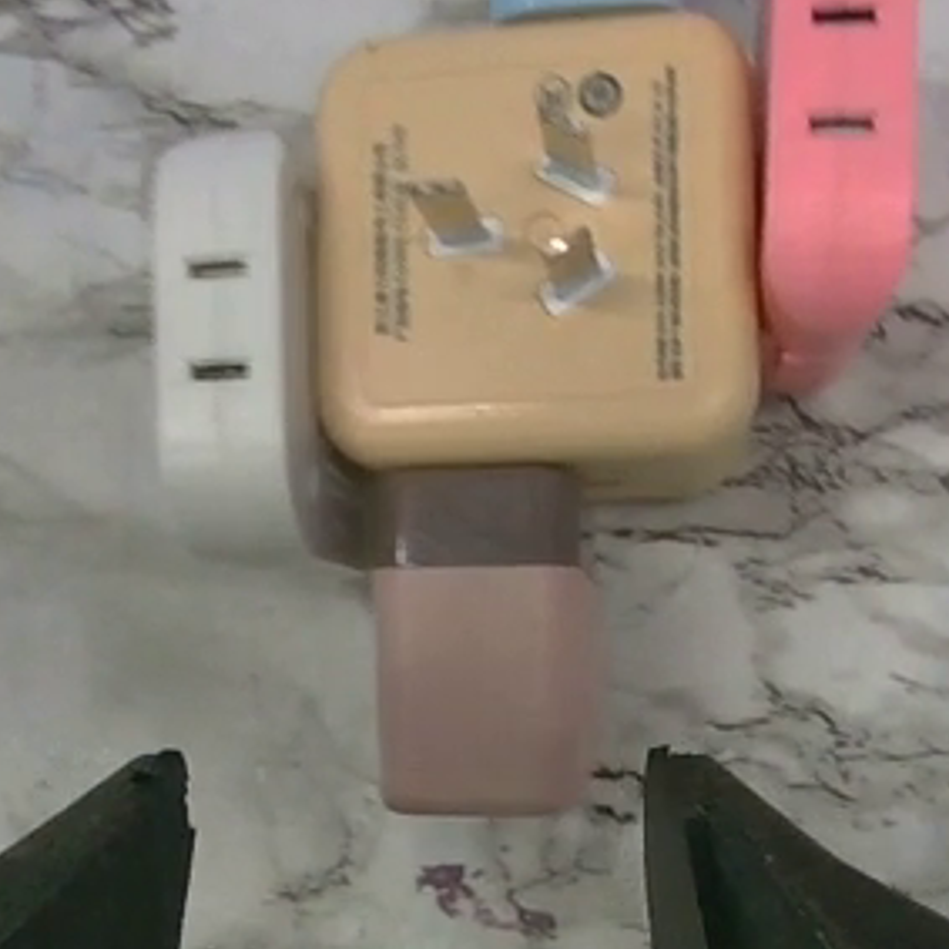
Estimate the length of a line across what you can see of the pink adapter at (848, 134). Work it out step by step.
Physical span ≈ 1.7 cm
Opposite edges: (762, 134), (917, 134)
Span in the image = 917 - 762 = 155 px
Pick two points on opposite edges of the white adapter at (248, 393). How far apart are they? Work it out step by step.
Physical span ≈ 5.3 cm
Opposite edges: (212, 134), (271, 552)
Span in the image = √((271 - 212)² + (552 - 134)²) = 422 px
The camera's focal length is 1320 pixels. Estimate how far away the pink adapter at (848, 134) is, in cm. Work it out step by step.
Distance from the camera = focal length × physical span / span in the image = 1320 × 1.7 / 155 = 14.5 cm
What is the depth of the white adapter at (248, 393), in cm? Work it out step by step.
Distance from the camera = focal length × physical span / span in the image = 1320 × 5.3 / 422 = 16.6 cm
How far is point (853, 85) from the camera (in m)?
0.148
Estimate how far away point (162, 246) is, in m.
0.163
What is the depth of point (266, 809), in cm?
23.6
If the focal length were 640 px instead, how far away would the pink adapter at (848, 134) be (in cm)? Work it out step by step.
Distance from the camera = focal length × physical span / span in the image = 640 × 1.7 / 155 = 7.0 cm
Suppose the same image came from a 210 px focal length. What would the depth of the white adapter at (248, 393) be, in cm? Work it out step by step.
Distance from the camera = focal length × physical span / span in the image = 210 × 5.3 / 422 = 2.6 cm
